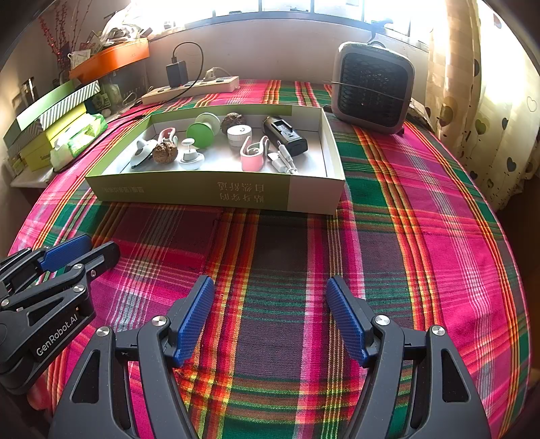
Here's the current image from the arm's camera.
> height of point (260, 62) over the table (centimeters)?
about 5.1 cm
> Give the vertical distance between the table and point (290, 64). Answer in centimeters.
about 4.6 cm
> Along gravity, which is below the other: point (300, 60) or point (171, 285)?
point (171, 285)
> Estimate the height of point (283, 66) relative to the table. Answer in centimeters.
about 3.9 cm
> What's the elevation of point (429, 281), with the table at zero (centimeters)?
about 0.0 cm
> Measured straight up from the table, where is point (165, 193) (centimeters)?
about 1.6 cm
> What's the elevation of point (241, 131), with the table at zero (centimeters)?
about 2.1 cm
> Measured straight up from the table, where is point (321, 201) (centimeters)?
about 1.6 cm
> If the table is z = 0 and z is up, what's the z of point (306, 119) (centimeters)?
about 2.0 cm
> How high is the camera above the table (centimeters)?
about 12.0 cm
